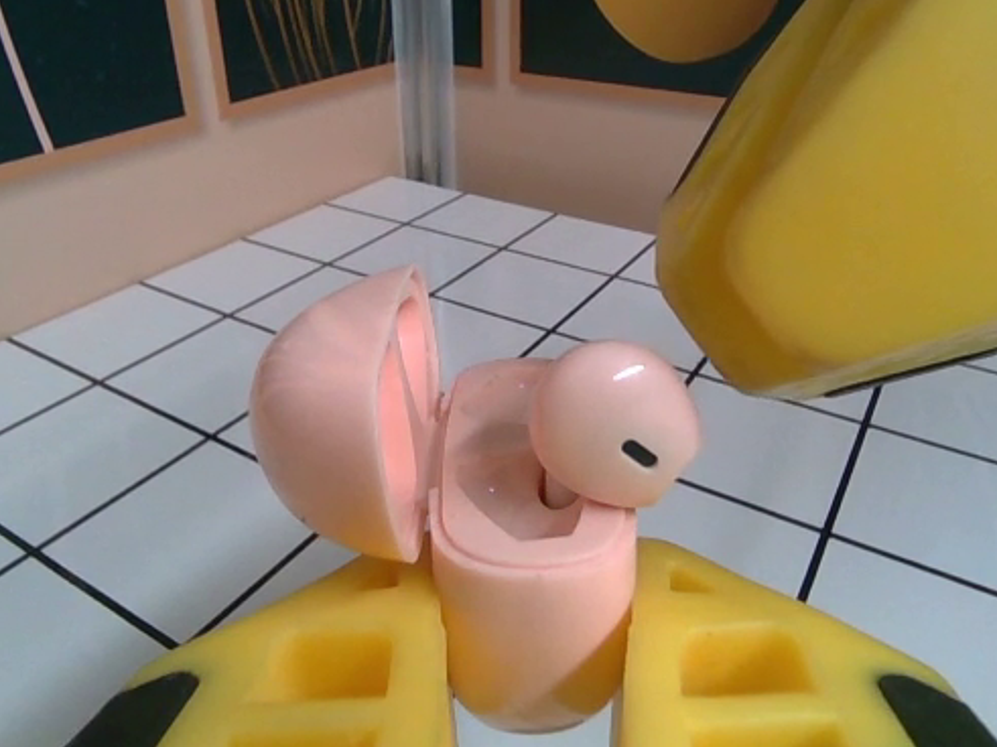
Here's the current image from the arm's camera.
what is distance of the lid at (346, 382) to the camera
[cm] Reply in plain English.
Seen from the camera, the lid at (346, 382) lies at a depth of 7.5 cm.
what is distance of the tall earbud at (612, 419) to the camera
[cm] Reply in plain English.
Seen from the camera, the tall earbud at (612, 419) lies at a depth of 7.3 cm.
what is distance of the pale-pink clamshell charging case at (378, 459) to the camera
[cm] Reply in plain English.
Seen from the camera, the pale-pink clamshell charging case at (378, 459) lies at a depth of 7.4 cm.
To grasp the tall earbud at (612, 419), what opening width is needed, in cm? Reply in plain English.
From the image, the width of the tall earbud at (612, 419) is estimated at 1.6 cm.
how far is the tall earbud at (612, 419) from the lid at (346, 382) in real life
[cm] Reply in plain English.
The distance separating the lid at (346, 382) and the tall earbud at (612, 419) is roughly 2.5 cm.
